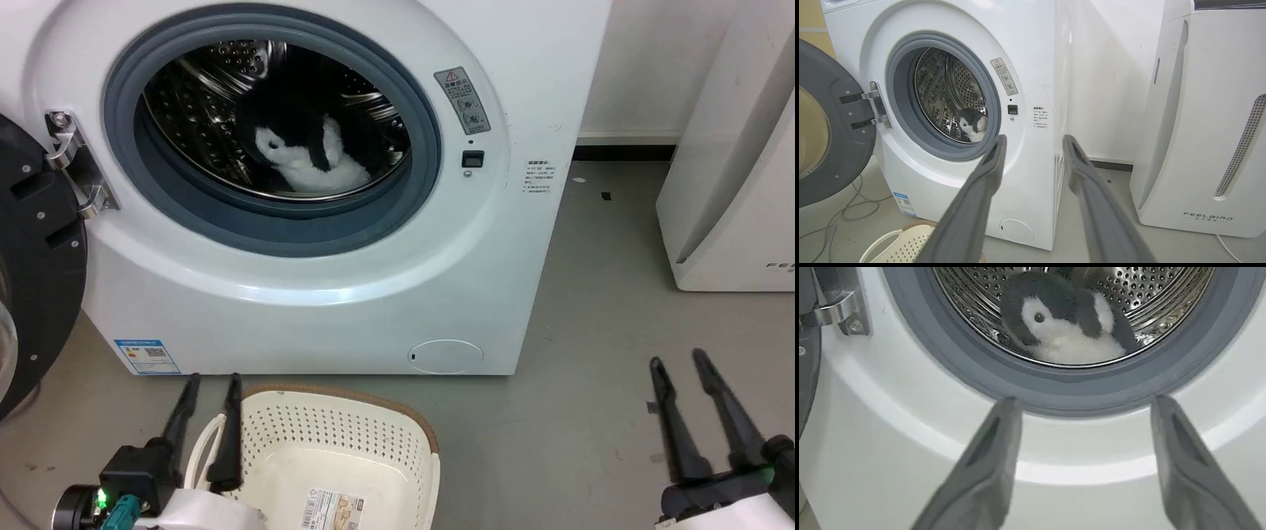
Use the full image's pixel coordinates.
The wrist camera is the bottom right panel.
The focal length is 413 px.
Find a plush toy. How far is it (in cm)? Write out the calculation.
Pixel: (1063, 327)
Endpoints: (1000, 306), (1138, 340)
Span in the image = √((1138 − 1000)² + (340 − 306)²) = 142 px
True span ≈ 18.5 cm
Depth = focal length × true span / span in the image = 413 × 18.5 / 142 = 53.8 cm
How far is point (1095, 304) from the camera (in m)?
0.527
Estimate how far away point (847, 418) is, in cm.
41.3
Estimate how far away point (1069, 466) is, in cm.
47.7
